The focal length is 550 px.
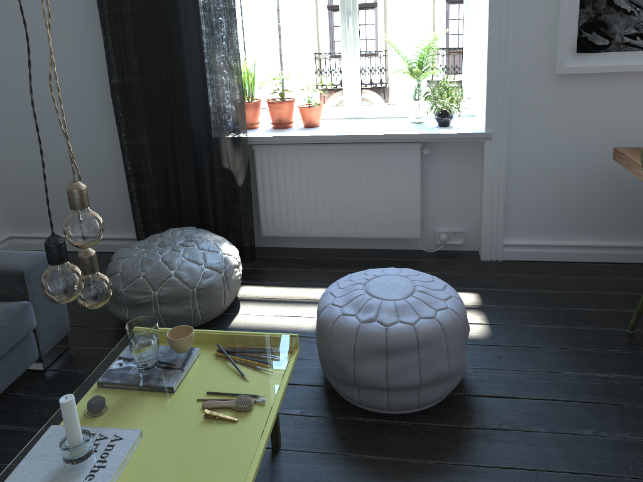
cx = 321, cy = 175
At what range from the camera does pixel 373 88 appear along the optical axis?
358 cm

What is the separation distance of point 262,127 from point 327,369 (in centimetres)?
179

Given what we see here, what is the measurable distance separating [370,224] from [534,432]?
1613 millimetres

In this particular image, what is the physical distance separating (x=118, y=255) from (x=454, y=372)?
1.72m

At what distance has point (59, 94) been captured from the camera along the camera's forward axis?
39.4 inches

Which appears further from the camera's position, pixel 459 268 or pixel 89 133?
pixel 89 133

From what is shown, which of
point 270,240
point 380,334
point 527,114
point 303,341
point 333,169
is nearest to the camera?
point 380,334

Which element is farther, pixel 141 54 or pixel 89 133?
pixel 89 133

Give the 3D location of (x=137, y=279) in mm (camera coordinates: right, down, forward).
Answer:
(-851, 484, 2561)

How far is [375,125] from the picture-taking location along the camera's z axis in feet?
11.1

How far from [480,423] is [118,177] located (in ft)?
8.43

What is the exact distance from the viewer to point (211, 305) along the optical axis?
8.69ft

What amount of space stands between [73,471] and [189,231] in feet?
31.2

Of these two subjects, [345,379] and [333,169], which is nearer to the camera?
[345,379]

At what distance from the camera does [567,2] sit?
2787 mm

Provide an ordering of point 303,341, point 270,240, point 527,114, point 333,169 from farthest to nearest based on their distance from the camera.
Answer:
point 270,240
point 333,169
point 527,114
point 303,341

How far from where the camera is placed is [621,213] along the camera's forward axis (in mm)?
3070

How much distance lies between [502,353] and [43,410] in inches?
73.9

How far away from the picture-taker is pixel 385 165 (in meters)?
3.23

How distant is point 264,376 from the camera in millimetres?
10668

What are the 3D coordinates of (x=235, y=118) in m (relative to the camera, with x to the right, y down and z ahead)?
(-0.48, -0.32, 3.10)

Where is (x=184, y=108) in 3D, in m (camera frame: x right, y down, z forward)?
(-0.79, -0.38, 3.18)

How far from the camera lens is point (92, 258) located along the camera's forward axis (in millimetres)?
1127
